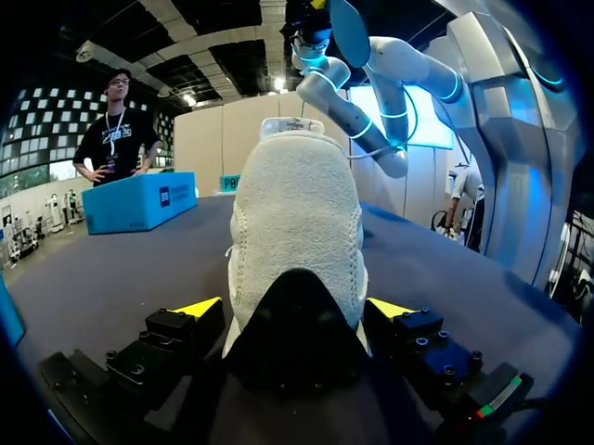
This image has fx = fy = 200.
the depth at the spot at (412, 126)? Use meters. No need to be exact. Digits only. 1.5
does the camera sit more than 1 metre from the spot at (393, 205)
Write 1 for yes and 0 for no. 1
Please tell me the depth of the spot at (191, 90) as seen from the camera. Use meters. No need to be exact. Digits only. 4.2
